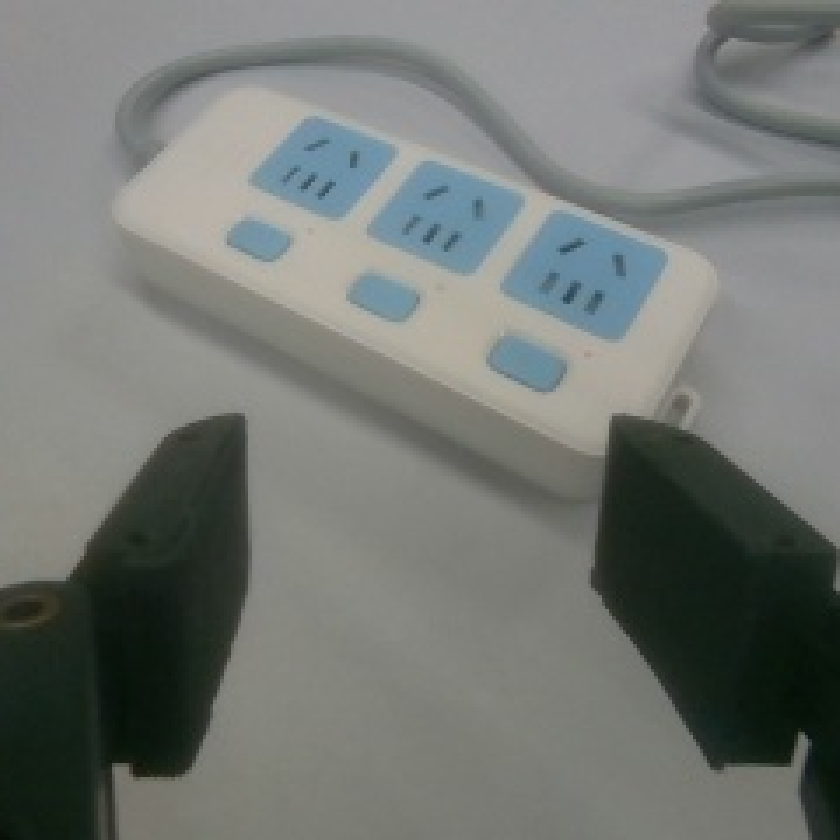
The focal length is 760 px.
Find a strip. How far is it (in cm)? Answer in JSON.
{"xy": [414, 285], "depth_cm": 20.5}
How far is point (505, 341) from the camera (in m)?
0.193
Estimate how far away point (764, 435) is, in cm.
20.8
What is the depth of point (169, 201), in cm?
22.8
